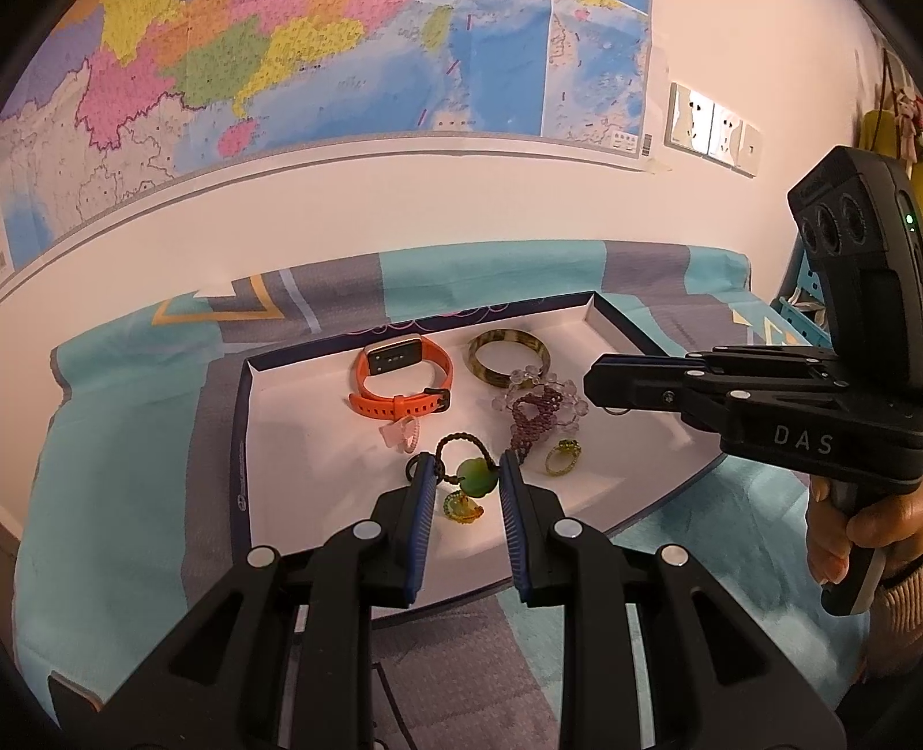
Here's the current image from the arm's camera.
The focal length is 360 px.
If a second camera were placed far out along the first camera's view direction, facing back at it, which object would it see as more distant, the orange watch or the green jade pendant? The green jade pendant
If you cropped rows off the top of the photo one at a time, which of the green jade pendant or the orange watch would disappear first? The orange watch
